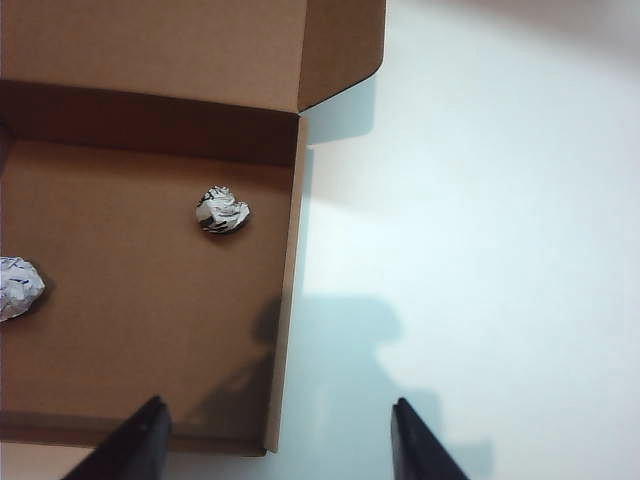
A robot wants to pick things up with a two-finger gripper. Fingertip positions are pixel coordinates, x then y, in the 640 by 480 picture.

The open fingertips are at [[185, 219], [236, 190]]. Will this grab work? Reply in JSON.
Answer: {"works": true}

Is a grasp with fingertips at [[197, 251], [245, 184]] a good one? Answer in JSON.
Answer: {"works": true}

